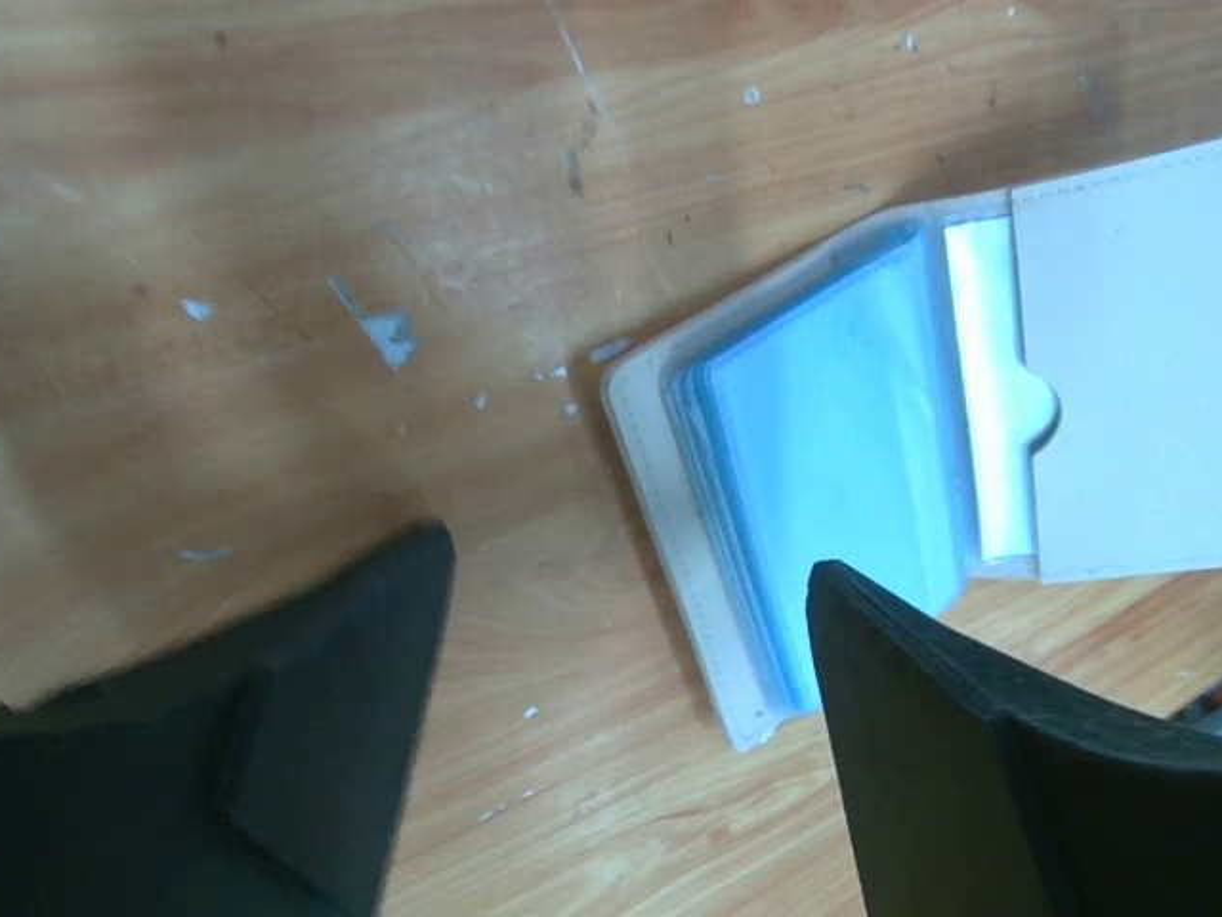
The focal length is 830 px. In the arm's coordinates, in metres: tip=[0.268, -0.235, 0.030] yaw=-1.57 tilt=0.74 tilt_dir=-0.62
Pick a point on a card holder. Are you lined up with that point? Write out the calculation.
Card holder: at (1173, 344)
Going straight down, the gripper lands at: (566, 533)
Gap right in the image: about 0.116 m
Gap up in the image: about 0.038 m
Image right, in the arm's axes = (cos(yaw), sin(yaw)) = (cos(-1.57), sin(-1.57)) = (0.001, -1.000)
Image up, in the arm's axes = (-sin(yaw), cos(yaw)) = (1.000, 0.001)
Move = gap right * image right + gap up * image up = 0.116 * (0.001, -1.000) + 0.038 * (1.000, 0.001) = (0.038, -0.116) m
Target = tip + move = (0.268, -0.235) + (0.038, -0.116) = (0.306, -0.351) m
Distance to move = sqrt(0.038^2 + (-0.116)^2) = 0.122 m
Lined up (within 0.02 m)? 0.122 >= 0.02, so no
